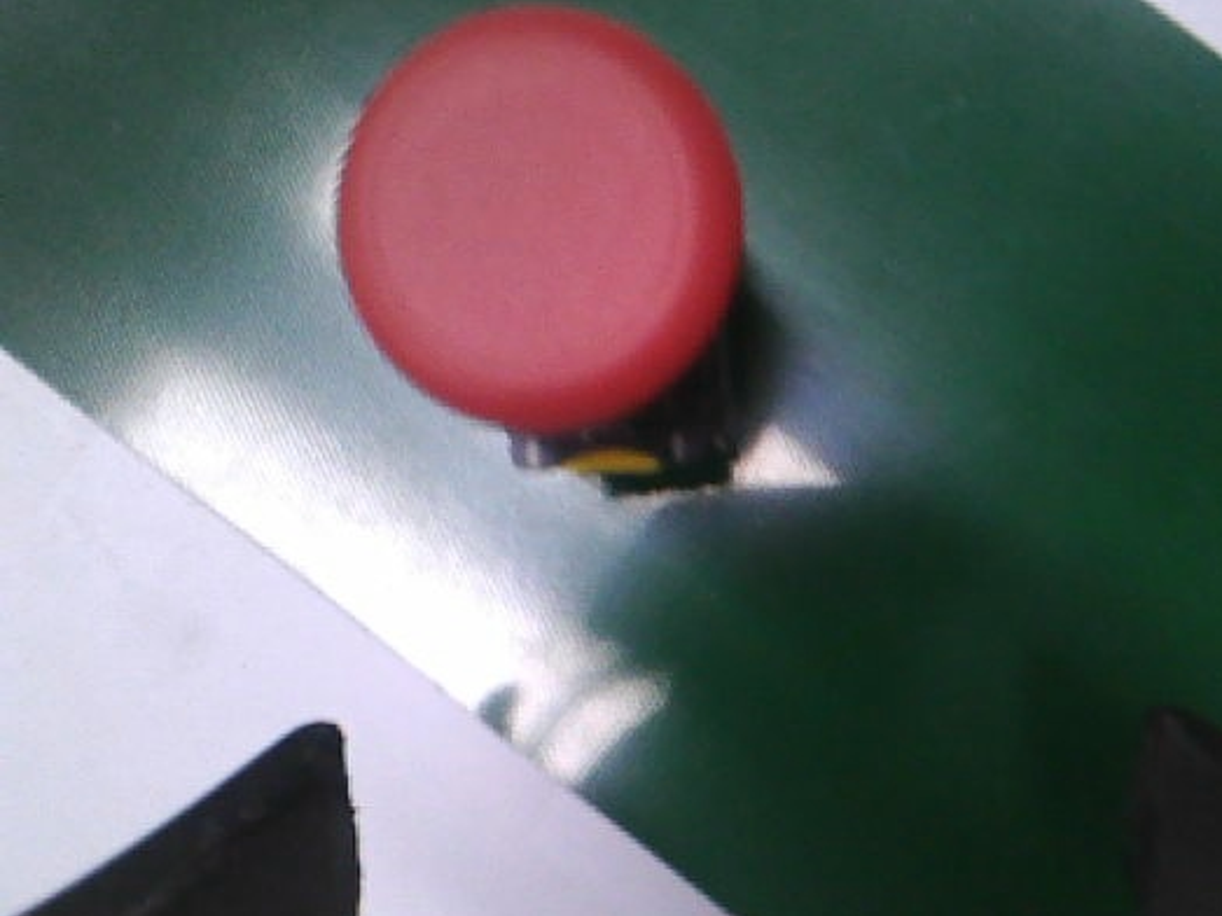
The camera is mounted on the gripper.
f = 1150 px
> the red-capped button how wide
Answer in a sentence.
For the red-capped button, the width is 0.035 m.
